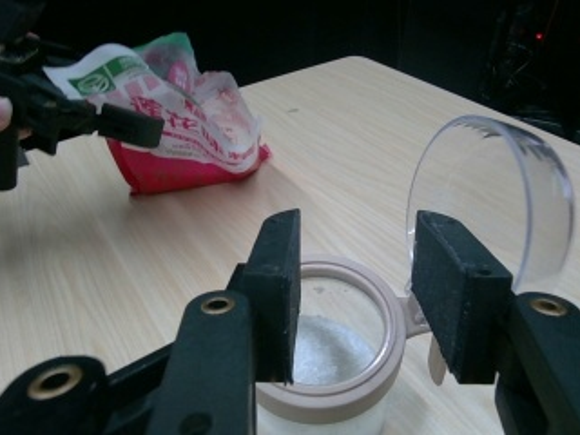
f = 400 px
the jar seen at (x=330, y=361) depth from viewpoint = 6.9 inches
the jar seen at (x=330, y=361) → the point at (x=200, y=272) length = 6.9 inches
farther of the point at (x=490, y=96) and the point at (x=249, y=314) = The point at (x=490, y=96)
the point at (x=483, y=66) depth (from camera) = 56.9 inches
